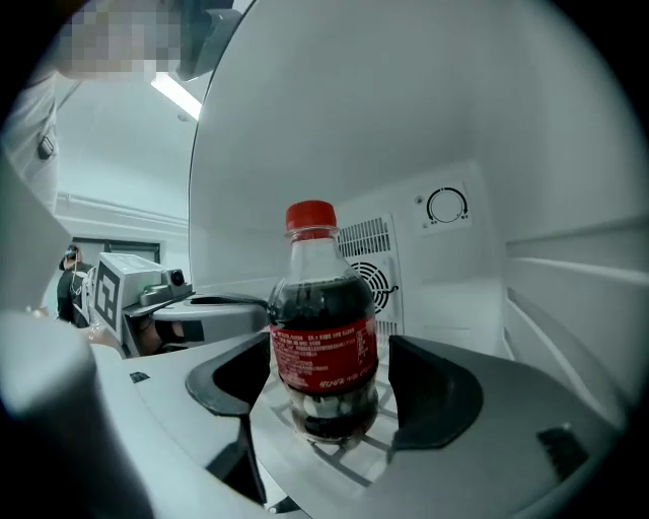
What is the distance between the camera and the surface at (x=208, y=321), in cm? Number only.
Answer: 9.0
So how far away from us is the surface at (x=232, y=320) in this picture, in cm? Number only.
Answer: 10.0
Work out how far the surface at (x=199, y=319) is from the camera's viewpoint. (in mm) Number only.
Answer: 86
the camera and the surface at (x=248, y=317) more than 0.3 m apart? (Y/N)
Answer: N
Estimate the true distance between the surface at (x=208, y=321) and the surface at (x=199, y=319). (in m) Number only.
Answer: 0.007
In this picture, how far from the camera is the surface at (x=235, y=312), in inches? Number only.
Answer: 4.1
